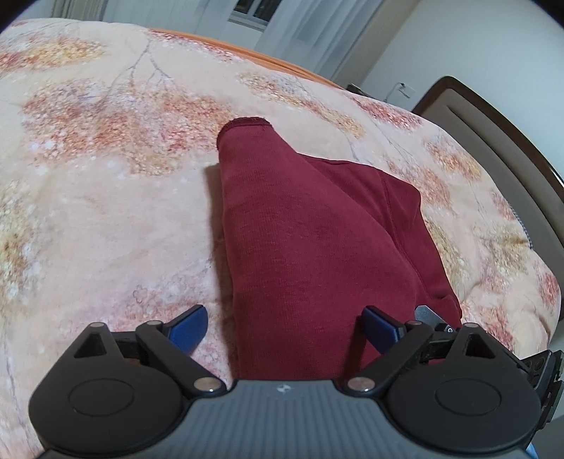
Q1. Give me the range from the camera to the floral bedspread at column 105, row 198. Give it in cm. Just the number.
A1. 16.0

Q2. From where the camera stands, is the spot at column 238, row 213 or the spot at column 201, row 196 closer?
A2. spot at column 238, row 213

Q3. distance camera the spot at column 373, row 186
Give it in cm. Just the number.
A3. 25.4

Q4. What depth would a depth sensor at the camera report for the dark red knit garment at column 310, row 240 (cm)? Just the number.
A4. 15.9

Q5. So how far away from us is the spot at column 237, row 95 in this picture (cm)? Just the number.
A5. 33.5

